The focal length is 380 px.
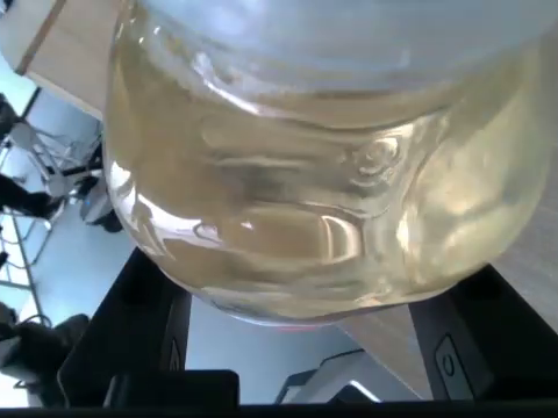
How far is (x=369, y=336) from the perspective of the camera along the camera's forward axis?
39.1 centimetres

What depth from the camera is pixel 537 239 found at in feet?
1.116

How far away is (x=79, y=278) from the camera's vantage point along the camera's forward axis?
2.382 metres

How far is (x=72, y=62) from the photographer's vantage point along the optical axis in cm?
85.1

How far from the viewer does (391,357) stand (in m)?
0.370

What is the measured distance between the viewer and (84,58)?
0.861m

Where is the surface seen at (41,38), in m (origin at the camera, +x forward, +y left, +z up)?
(0.804, 0.527, 0.378)

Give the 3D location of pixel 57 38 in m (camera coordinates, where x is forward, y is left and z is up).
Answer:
(0.819, 0.499, 0.384)

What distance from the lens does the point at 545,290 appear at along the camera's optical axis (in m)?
0.323

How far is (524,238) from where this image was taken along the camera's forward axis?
34.6 cm

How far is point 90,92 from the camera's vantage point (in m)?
0.890

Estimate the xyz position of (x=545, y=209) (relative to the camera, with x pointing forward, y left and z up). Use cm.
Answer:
(34.4, -23.3, -0.1)
